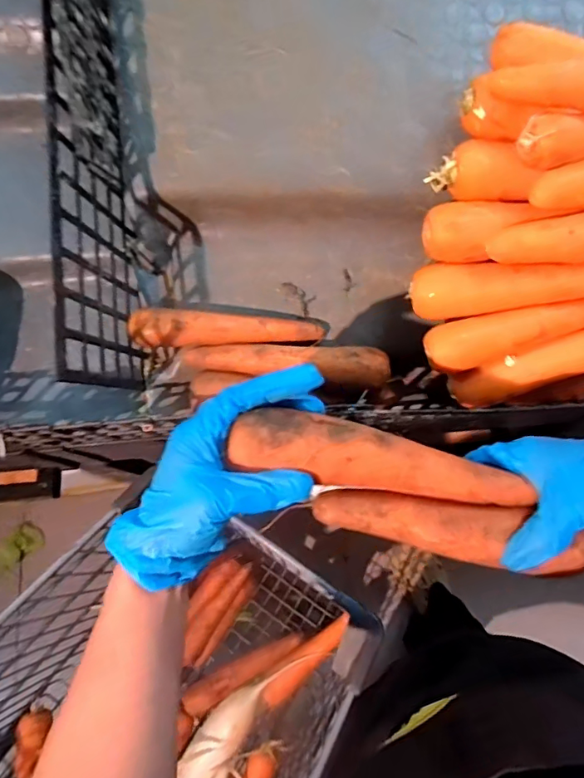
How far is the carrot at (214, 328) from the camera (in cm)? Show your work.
Edges: (127, 328), (326, 328)
Actual size ~ 19.7 cm
Size in pixels = 326 - 127 = 199 px
Focal length ~ 500 px
Depth = focal length * actual size / size in pixels = 500 * 19.7 / 199 = 49.5 cm
